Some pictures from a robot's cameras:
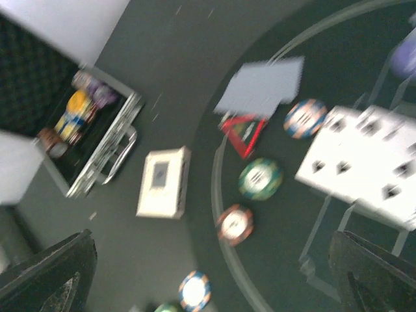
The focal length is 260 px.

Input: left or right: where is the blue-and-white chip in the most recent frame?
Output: Right.
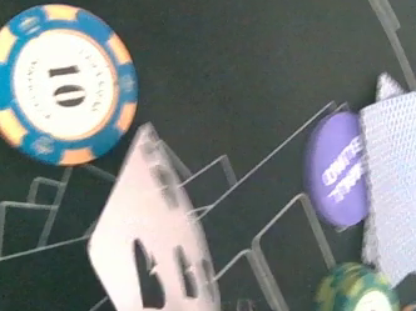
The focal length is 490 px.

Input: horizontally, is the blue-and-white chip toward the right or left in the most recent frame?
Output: Left.
